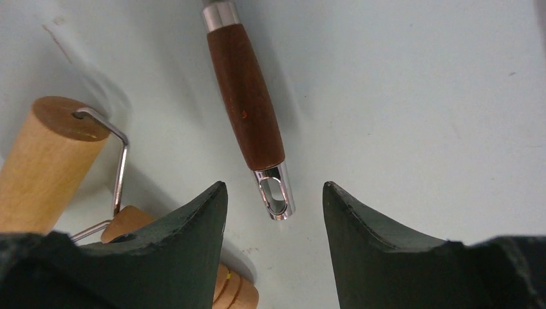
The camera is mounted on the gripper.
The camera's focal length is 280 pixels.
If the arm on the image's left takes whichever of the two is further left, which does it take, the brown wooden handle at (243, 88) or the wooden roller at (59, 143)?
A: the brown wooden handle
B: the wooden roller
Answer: B
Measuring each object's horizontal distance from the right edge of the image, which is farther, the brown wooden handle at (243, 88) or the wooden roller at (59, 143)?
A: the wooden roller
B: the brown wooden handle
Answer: A
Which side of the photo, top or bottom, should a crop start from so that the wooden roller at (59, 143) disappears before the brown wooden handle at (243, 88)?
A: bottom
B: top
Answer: A
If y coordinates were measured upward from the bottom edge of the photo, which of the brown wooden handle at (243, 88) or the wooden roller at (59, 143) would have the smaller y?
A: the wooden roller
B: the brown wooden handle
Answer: A
